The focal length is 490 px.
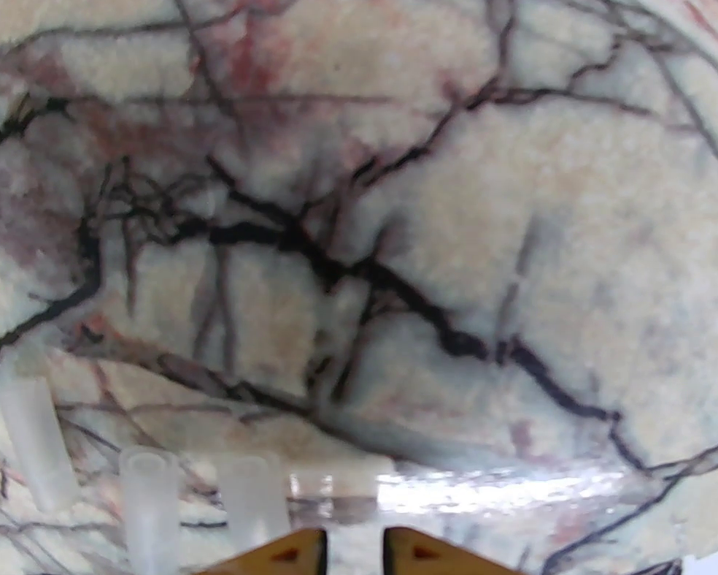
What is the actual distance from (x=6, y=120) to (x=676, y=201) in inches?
6.90

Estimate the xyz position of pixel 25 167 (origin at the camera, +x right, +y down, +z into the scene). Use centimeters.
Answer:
(-8.5, -3.1, 9.9)

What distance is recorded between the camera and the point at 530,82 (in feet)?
0.320

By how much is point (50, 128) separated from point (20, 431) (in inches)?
3.06

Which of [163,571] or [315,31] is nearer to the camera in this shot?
[315,31]

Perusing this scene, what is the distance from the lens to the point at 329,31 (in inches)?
3.77

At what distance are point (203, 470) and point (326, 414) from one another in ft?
0.116

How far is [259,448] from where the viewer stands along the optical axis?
110mm

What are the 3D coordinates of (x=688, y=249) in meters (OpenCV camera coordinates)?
(0.085, -0.011, 0.103)

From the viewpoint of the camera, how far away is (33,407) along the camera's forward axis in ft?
0.333

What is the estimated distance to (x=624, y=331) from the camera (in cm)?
10.6

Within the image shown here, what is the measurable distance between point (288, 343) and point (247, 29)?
71 millimetres

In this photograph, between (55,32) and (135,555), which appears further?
(135,555)

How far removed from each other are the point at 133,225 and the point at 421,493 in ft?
0.307

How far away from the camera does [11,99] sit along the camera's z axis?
0.315 feet

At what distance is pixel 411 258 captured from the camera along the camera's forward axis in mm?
104

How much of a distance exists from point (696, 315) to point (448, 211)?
7.5 centimetres

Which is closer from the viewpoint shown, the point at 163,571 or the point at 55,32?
the point at 55,32

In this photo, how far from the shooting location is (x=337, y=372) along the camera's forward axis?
0.107 meters

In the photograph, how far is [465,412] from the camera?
0.109 meters

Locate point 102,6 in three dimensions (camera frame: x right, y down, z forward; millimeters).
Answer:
(-64, -71, 93)
